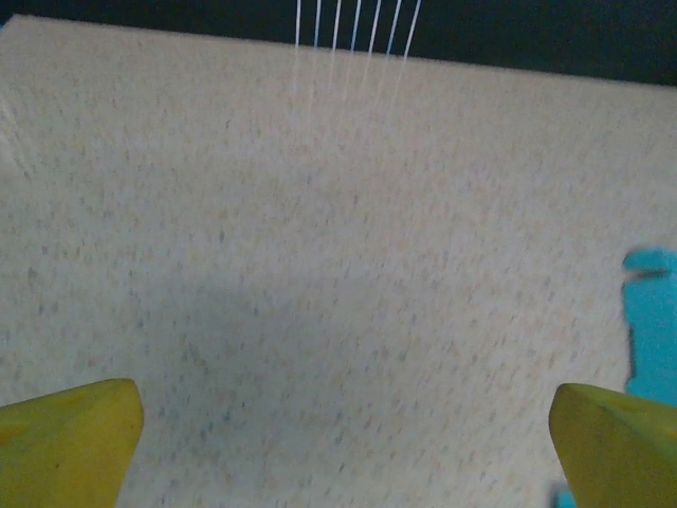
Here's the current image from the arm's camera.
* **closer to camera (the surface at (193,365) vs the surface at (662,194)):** The surface at (193,365)
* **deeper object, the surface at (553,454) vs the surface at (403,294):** The surface at (403,294)
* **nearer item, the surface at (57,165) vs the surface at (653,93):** The surface at (57,165)
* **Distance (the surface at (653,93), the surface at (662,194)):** 174 mm
